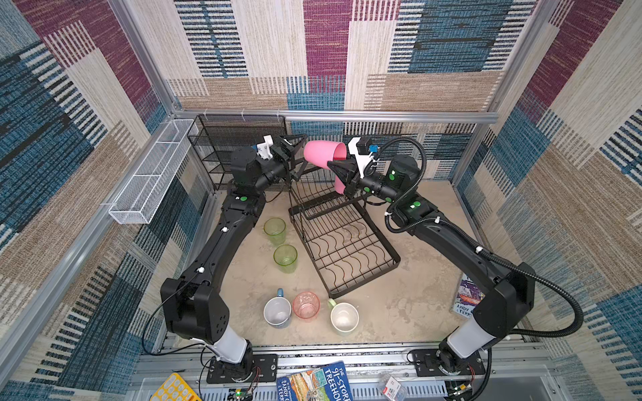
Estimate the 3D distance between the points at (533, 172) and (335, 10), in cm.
77.9
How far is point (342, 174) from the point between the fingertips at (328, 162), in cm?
4.8
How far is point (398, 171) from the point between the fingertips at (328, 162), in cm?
20.4
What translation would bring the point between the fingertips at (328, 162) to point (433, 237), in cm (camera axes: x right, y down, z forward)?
21.9, 18.1, -13.7
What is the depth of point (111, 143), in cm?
68.6
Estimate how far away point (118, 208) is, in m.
0.662
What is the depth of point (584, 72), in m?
0.635
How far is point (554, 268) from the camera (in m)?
0.735
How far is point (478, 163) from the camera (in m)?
1.087
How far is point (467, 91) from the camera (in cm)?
93.0
